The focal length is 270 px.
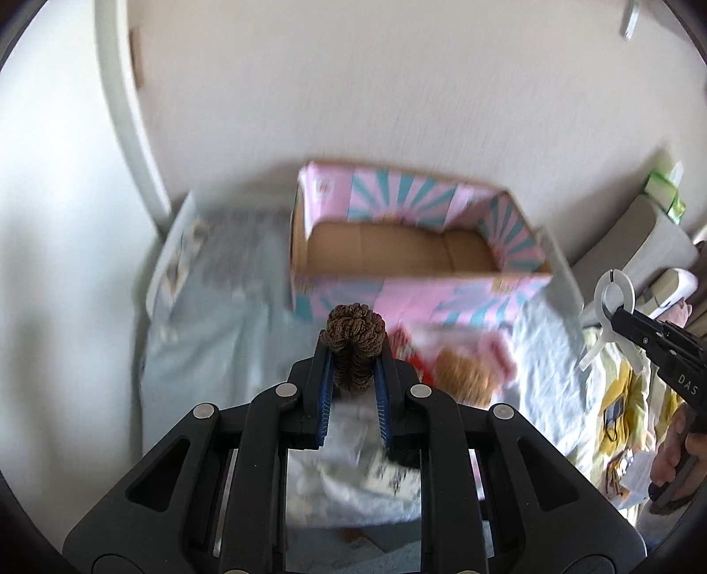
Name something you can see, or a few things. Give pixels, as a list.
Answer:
- white clip (612,296)
- brown braided hair tie (354,336)

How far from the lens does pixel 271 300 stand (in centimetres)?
34.0

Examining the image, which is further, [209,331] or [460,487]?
[209,331]

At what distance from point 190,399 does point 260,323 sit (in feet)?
0.422

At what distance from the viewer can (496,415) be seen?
0.214 ft

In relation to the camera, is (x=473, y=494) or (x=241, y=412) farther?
(x=241, y=412)

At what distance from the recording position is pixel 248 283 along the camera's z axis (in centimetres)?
34.6

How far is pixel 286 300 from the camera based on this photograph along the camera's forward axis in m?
0.344

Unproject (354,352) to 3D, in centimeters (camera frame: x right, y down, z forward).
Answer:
(0.1, 2.3, 10.5)

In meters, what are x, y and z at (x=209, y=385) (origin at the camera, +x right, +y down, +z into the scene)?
(-0.161, 0.105, 0.264)

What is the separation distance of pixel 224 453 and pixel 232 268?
33.0cm

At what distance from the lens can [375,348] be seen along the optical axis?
100mm

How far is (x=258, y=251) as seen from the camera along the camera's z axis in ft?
1.239

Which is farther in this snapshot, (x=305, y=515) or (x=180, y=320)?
(x=180, y=320)

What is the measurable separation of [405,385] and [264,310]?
27.7cm

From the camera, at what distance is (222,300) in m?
0.325

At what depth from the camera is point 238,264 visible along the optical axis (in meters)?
0.360

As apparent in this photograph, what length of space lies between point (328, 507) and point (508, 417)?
0.247 metres
